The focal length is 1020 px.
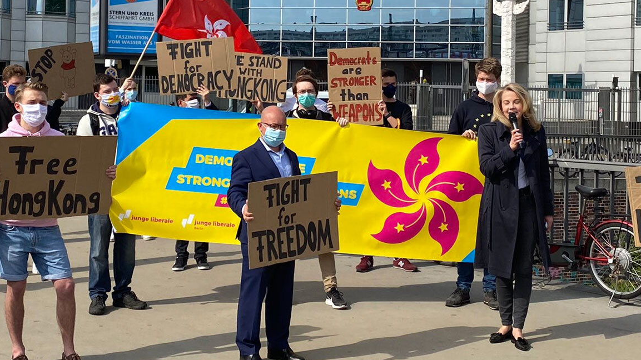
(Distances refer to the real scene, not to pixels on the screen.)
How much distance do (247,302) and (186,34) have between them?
7.69 m

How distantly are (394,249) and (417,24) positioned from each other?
45.6 m

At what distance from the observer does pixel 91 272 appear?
28.7ft

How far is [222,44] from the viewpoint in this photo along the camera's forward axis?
36.9 ft

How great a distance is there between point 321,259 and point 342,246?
662mm

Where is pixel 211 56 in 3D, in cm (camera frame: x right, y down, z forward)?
(-121, -138, 1125)

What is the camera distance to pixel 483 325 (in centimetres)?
844

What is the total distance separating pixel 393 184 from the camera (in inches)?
375

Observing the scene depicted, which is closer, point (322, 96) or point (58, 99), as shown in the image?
point (58, 99)

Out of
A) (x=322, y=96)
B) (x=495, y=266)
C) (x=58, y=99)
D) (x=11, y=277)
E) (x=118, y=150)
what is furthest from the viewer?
(x=322, y=96)

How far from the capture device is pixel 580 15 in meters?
50.8

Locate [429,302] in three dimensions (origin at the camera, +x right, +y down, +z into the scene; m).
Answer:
(0.99, 1.11, 9.32)

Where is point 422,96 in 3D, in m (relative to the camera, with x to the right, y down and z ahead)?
(2.11, -1.73, 20.99)

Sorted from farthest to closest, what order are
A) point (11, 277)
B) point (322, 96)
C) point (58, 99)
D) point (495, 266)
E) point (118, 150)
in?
point (322, 96) > point (58, 99) > point (118, 150) > point (495, 266) > point (11, 277)

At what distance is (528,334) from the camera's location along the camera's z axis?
8.20m

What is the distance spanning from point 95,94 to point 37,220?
11.8 feet

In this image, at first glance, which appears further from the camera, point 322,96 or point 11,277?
point 322,96

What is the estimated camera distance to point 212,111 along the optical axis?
9.72 metres

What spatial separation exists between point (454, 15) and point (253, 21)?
11.2 metres

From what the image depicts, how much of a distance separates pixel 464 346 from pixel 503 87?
199cm

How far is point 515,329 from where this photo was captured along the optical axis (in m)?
7.71

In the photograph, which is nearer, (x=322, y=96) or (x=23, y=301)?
(x=23, y=301)

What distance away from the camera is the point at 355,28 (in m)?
54.7
